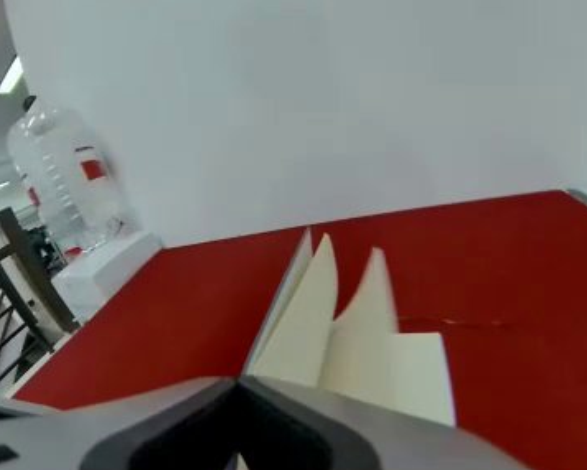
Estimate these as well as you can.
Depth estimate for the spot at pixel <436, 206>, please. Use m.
It's about 0.576m away.
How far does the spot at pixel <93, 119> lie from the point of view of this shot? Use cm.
The camera is 59.6cm from the spot at pixel <93, 119>.
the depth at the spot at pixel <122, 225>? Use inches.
Somewhere near 27.6in.
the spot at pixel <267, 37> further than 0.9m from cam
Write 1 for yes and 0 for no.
0
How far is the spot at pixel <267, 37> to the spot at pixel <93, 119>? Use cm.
Somewhere around 58.9cm.
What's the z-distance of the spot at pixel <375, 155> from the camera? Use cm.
It's about 56.2cm away.
